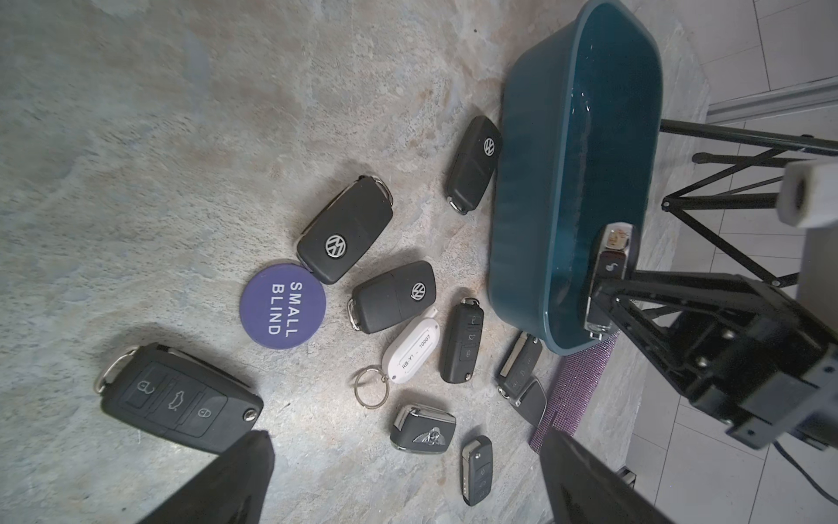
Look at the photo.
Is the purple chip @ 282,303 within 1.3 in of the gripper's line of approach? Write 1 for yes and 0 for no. 0
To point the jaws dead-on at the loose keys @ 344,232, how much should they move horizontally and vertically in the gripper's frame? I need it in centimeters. Left by 3.7 cm, then up by 3.2 cm.
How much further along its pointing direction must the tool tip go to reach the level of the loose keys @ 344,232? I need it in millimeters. 98 mm.
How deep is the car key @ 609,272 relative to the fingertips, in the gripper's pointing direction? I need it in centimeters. 14.9 cm.
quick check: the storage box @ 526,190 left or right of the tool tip Right.
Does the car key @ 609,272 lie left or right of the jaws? Right.
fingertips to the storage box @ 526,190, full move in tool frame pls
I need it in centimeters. Right by 9.0 cm, then up by 4.1 cm, then forward by 16.4 cm.
